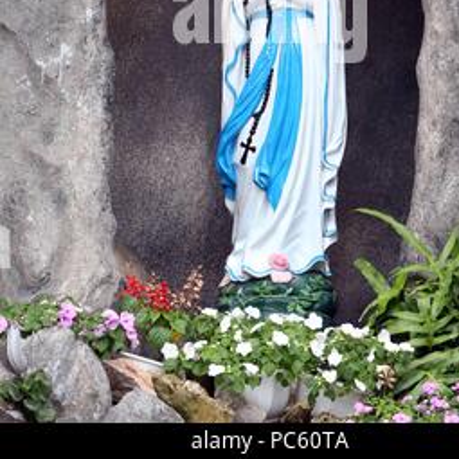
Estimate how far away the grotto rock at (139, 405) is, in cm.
866.4
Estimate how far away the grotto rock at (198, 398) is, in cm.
895.3
